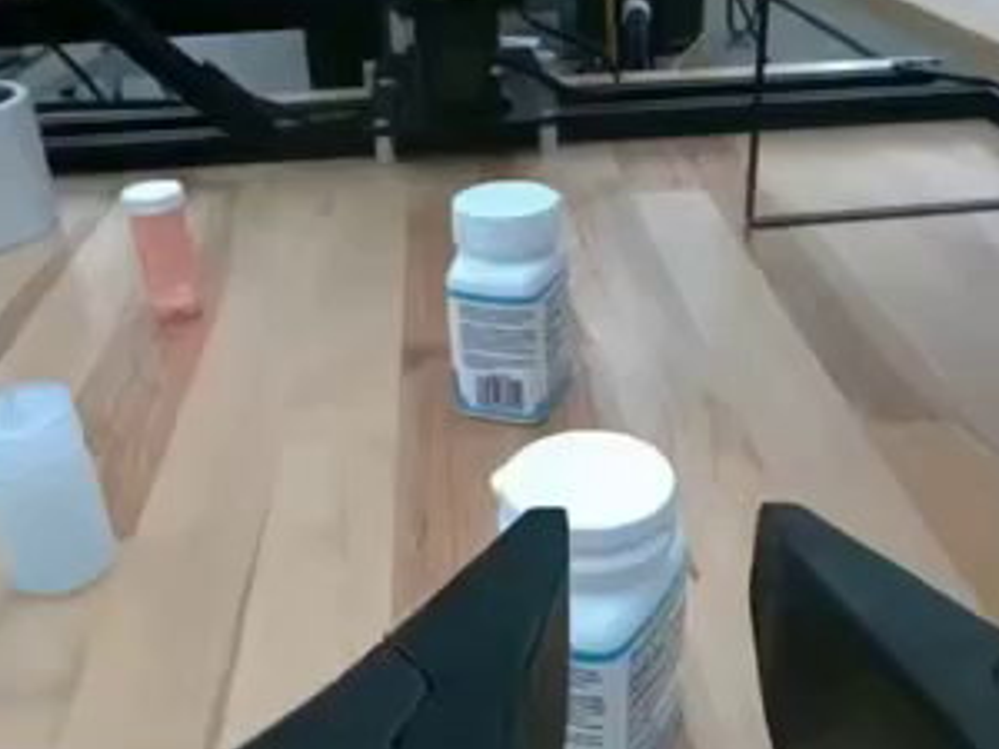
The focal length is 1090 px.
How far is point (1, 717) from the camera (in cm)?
28.7
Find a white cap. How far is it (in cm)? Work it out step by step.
Position in the image: (507, 211)
Edges: (454, 219), (561, 219)
Size in the image = 561 - 454 = 107 px
Actual size ≈ 3.8 cm
Depth = focal length * actual size / size in the image = 1090 * 3.8 / 107 = 38.7 cm
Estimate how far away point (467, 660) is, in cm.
7.2
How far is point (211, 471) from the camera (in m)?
0.386
